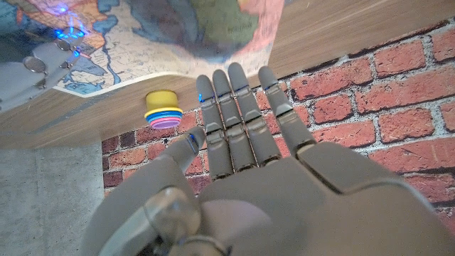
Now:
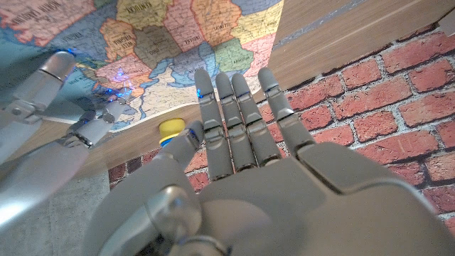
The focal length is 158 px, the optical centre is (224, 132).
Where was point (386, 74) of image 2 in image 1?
[432, 61]
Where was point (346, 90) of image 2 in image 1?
[376, 78]
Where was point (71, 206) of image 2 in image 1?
[61, 174]
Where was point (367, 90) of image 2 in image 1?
[403, 80]
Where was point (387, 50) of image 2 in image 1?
[441, 29]
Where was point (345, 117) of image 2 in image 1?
[368, 111]
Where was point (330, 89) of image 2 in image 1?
[355, 75]
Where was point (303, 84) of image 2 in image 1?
[322, 67]
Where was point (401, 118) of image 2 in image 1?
[441, 119]
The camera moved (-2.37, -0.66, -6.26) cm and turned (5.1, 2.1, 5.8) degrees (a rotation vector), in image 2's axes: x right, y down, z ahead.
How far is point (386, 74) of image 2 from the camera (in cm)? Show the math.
Match in image 1: (432, 61)
Lens distortion: small, but non-square pixels can throw off triangulation
Depth by eye: about 43.7 cm
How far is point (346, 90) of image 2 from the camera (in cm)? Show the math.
Match in image 1: (376, 78)
Lens distortion: small, but non-square pixels can throw off triangulation
Depth by eye: about 46.4 cm
